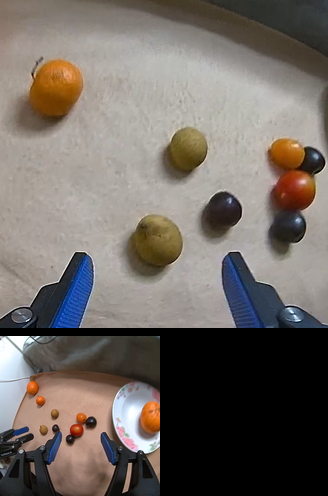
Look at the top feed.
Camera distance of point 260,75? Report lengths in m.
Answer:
I'd estimate 0.271 m.
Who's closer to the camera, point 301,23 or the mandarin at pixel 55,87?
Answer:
The mandarin at pixel 55,87 is nearer.
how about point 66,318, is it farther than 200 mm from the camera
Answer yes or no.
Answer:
no
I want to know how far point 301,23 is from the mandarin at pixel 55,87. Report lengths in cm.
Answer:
It comes to 26.1 cm.
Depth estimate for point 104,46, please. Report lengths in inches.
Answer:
Approximately 8.7 in.
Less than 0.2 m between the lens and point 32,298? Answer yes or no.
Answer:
yes
